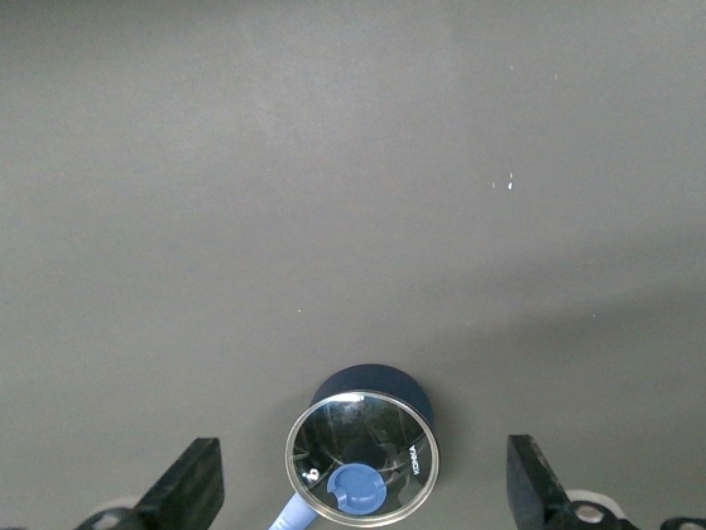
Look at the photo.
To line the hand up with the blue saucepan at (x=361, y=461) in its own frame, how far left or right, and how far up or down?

Left: 1.1in, down: 6.4in.

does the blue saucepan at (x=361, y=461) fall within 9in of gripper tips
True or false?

False.

